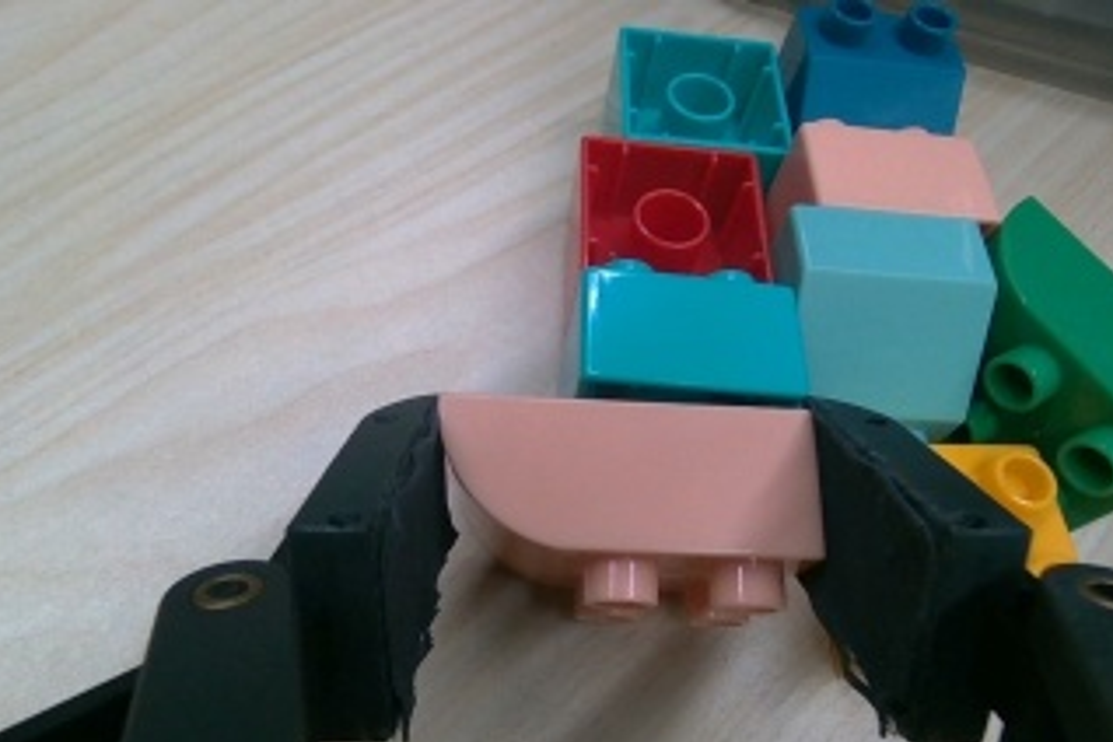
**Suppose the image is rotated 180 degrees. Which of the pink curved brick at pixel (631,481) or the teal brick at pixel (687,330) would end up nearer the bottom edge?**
The teal brick

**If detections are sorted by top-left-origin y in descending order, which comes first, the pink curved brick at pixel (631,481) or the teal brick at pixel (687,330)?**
The pink curved brick

